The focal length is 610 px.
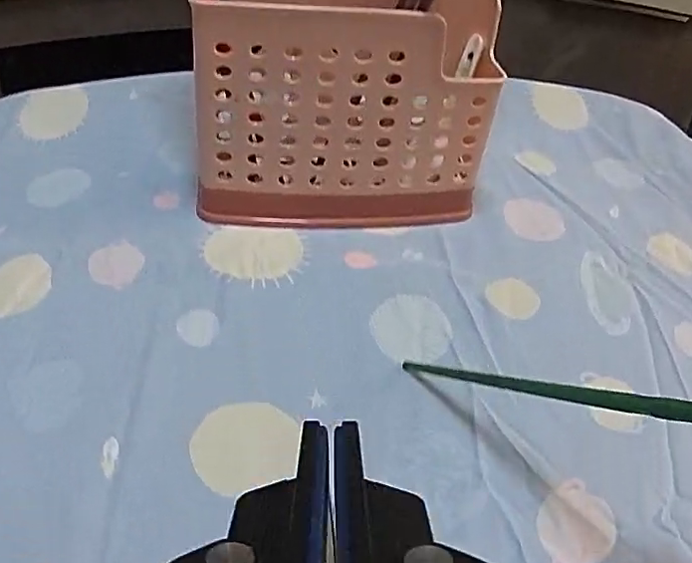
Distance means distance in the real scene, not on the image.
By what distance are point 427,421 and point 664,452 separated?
132mm

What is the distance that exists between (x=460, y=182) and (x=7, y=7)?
69.3cm

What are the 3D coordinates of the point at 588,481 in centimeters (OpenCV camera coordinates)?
(12.0, 9.8, 27.4)

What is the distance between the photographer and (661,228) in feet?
1.433

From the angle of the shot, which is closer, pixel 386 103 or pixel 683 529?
pixel 683 529

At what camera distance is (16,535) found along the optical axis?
22.4 cm

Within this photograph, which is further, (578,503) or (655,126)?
(655,126)

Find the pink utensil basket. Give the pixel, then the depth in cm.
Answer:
[342,110], 34.0 cm

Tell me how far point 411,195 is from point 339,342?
0.121m

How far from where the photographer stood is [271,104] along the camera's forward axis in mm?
335

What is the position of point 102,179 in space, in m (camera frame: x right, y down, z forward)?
(-0.172, -0.072, 0.406)

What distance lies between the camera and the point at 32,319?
0.311 meters

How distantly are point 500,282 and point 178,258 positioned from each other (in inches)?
7.72

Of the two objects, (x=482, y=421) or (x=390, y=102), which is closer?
(x=482, y=421)

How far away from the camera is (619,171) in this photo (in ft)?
1.604

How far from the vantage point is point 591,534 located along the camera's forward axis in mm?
253

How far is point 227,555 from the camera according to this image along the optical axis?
0.079 meters

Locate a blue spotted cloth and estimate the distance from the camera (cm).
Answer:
[93, 331], 31.1 cm

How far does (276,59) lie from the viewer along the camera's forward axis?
31.5cm

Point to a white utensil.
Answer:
[464,64]

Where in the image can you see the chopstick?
[587, 399]
